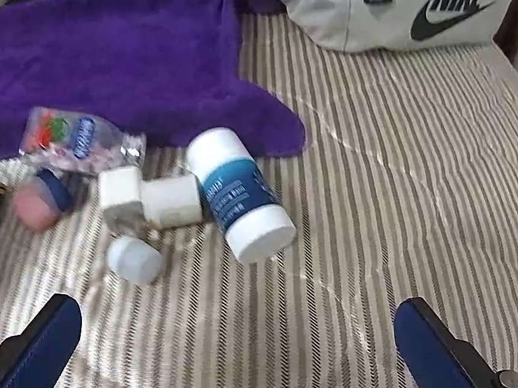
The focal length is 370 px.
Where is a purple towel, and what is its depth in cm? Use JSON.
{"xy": [146, 59], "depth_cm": 31.1}
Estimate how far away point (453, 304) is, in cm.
19.0
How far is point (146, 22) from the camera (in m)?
0.349
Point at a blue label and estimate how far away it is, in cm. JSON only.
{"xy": [235, 188], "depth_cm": 19.6}
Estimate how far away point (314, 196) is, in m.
0.233
